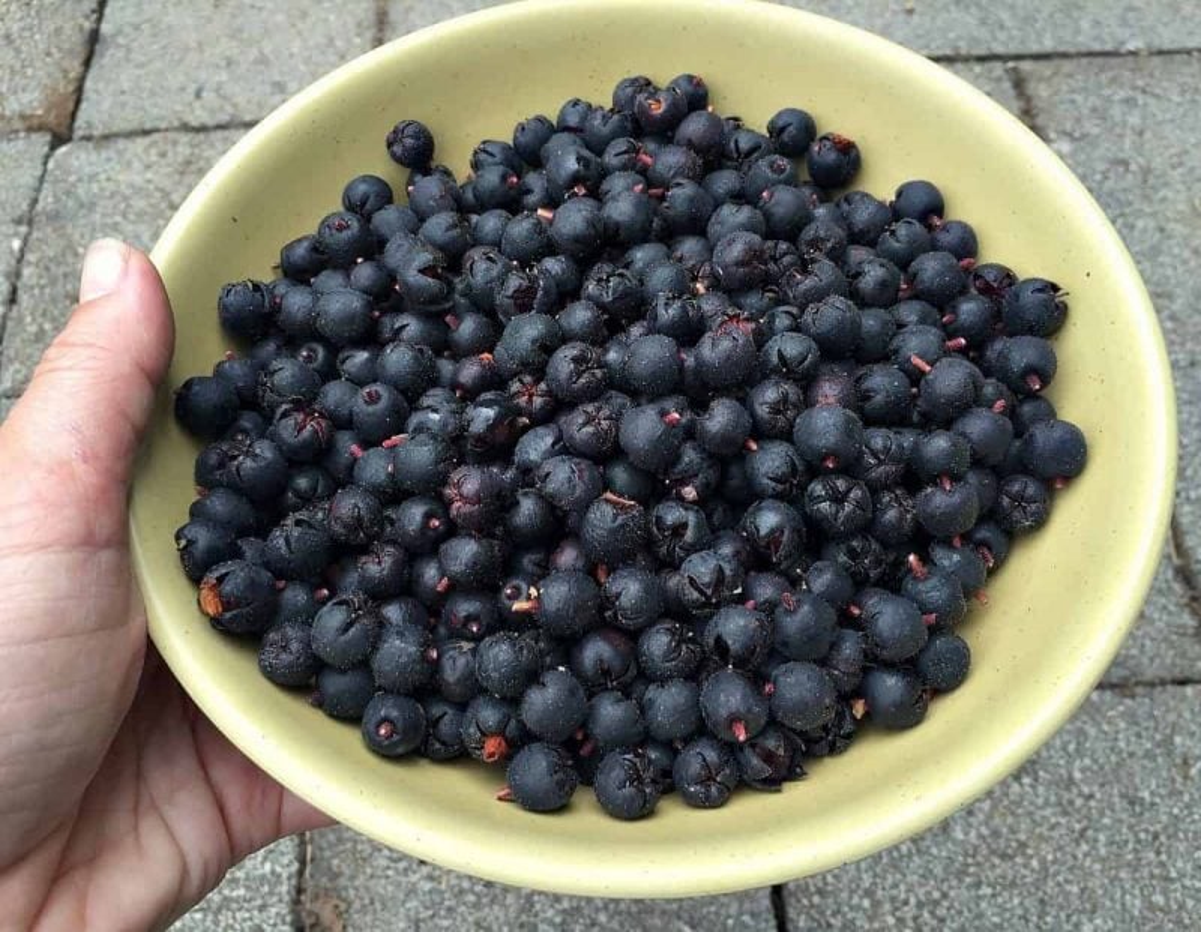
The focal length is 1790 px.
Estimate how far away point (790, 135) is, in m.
0.37
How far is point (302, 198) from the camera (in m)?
0.37
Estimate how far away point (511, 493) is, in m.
0.33
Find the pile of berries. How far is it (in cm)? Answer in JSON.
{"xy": [626, 450], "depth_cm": 32.9}
